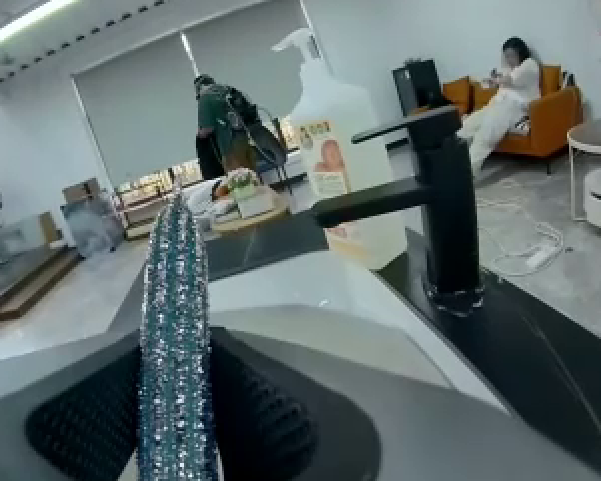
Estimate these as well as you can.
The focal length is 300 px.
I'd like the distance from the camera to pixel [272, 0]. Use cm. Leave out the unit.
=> 327.8
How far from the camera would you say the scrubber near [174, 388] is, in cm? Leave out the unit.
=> 8.1
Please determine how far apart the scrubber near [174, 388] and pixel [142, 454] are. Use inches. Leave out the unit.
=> 0.9
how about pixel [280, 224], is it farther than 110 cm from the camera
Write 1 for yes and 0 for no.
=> 0
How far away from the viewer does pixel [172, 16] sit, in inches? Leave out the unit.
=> 114.2
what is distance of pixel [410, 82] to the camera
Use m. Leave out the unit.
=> 3.382
